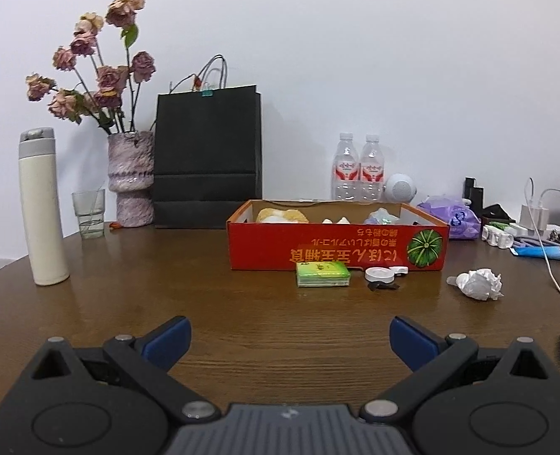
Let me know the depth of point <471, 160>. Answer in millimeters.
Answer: 752
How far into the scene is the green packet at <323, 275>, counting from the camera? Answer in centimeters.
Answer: 38.0
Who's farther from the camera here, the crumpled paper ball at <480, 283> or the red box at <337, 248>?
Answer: red box
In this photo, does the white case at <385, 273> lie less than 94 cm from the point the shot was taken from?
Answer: yes
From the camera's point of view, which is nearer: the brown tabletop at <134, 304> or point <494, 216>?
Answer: brown tabletop at <134, 304>
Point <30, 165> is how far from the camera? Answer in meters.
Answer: 0.322
